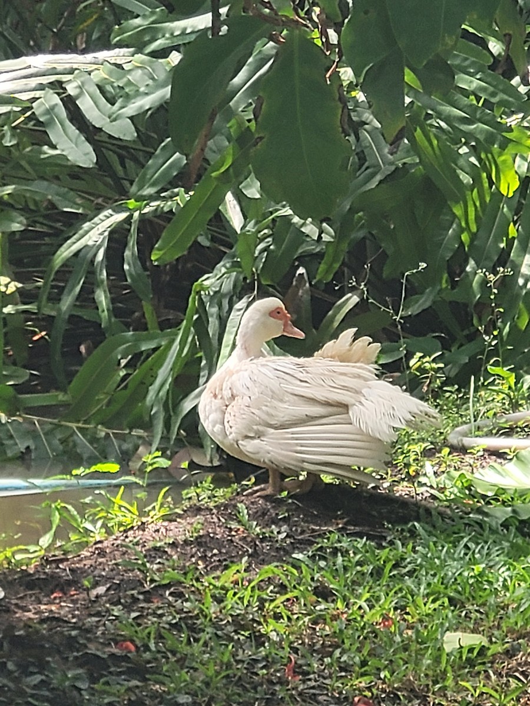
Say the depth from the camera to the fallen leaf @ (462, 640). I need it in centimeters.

242.1

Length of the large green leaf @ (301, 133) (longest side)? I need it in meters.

0.290

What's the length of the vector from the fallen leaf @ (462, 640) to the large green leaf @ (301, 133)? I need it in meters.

1.026

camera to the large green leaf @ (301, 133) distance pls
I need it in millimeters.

2006

